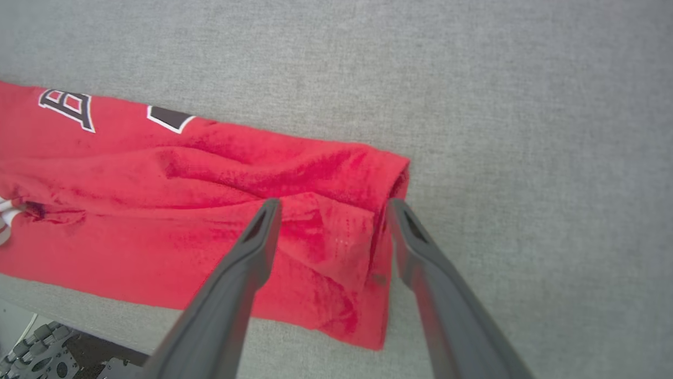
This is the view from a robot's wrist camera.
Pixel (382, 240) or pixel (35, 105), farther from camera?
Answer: pixel (35, 105)
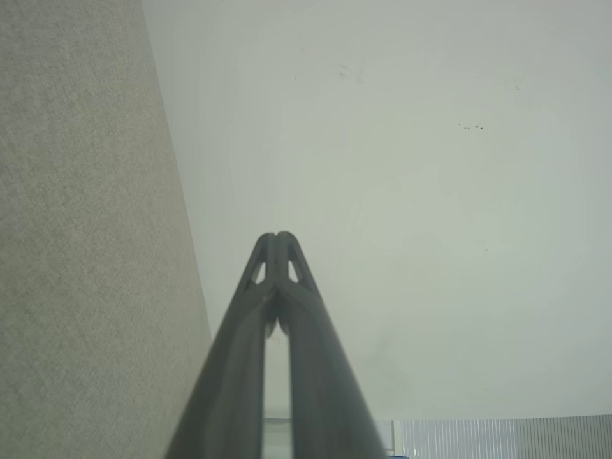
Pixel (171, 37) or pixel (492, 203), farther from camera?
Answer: pixel (492, 203)
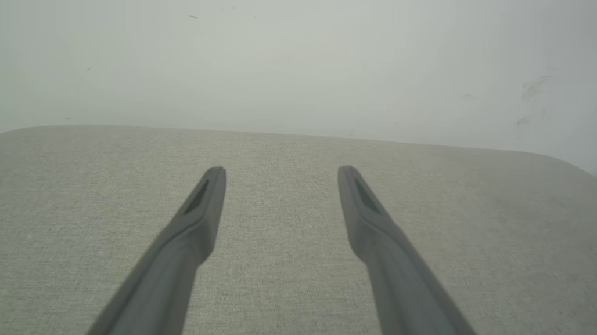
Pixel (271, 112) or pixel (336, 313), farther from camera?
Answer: pixel (271, 112)
